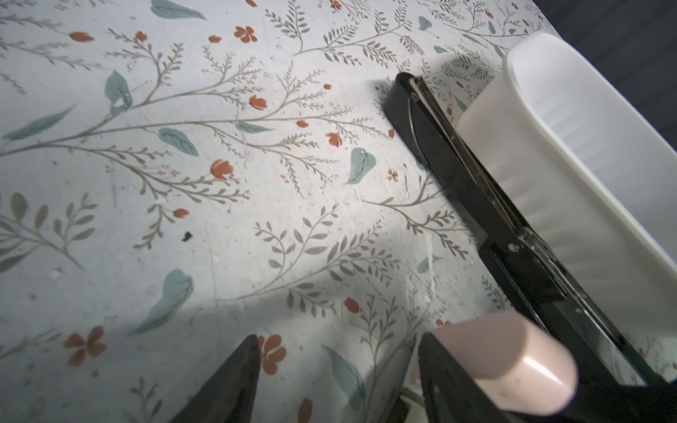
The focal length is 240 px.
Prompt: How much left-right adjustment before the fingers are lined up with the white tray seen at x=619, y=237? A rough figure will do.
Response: 7 in to the right

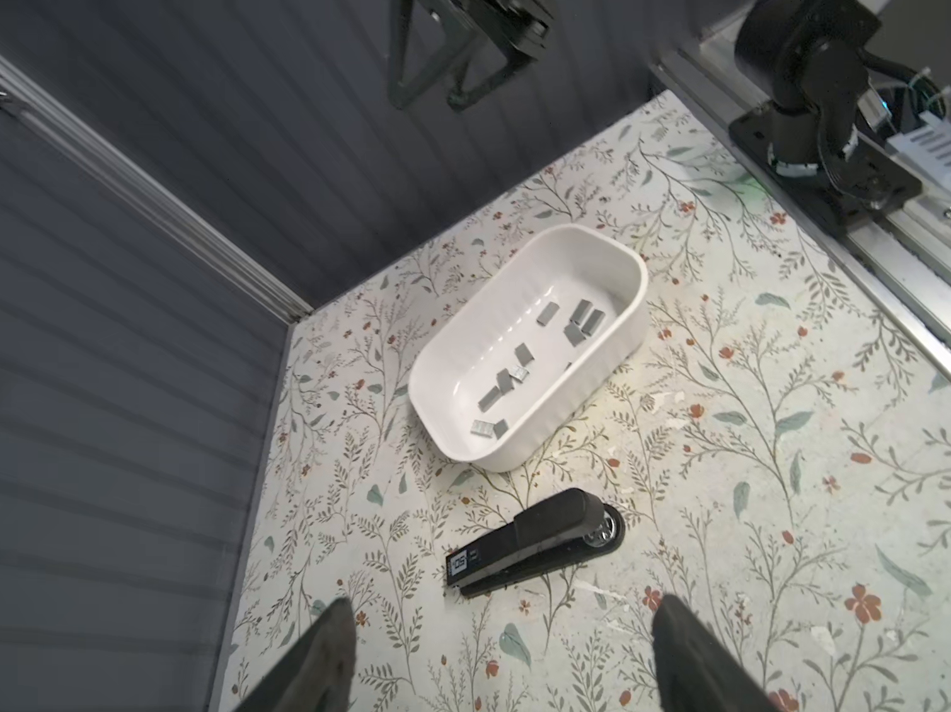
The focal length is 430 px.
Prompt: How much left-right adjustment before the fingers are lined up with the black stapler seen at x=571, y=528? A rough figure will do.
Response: 2 in to the right

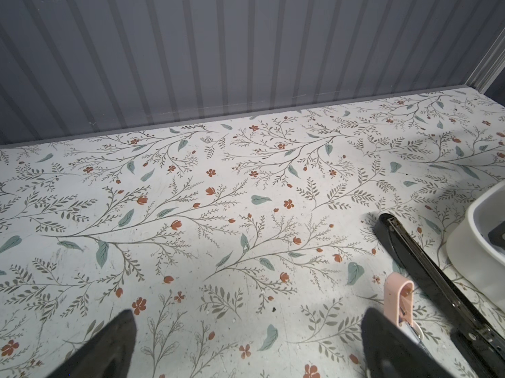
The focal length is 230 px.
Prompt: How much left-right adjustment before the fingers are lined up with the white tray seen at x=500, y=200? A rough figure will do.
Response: 13 in to the right

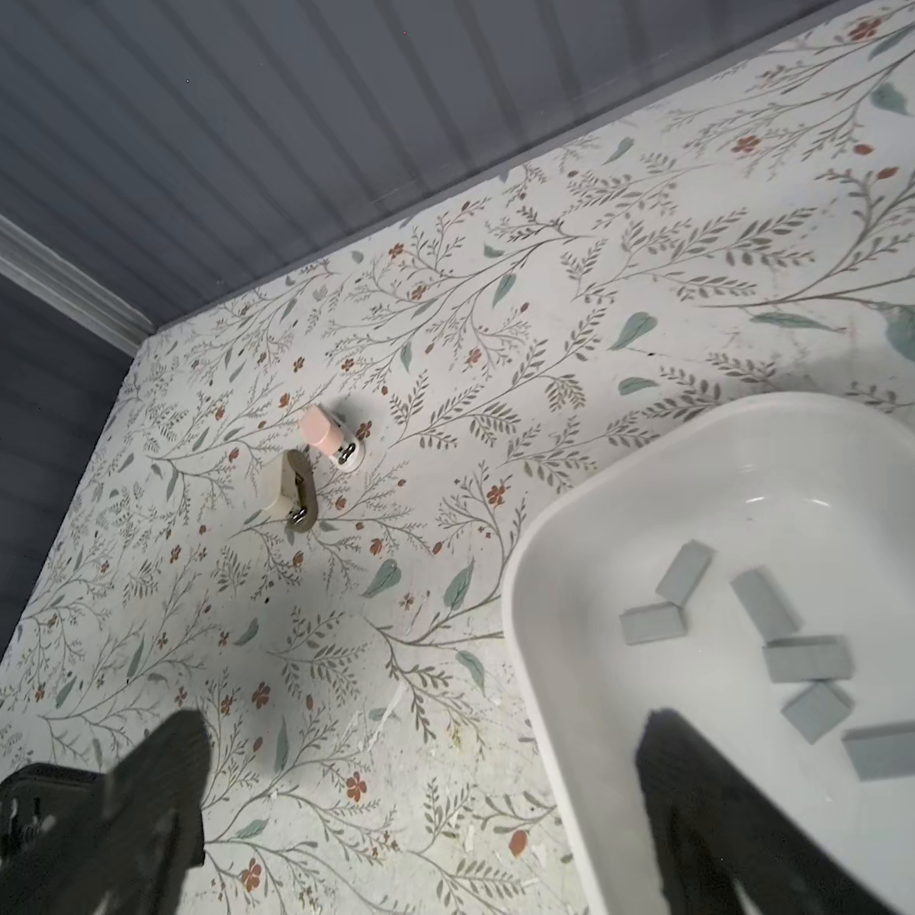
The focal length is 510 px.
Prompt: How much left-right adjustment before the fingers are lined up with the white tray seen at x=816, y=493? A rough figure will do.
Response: 7 in to the right

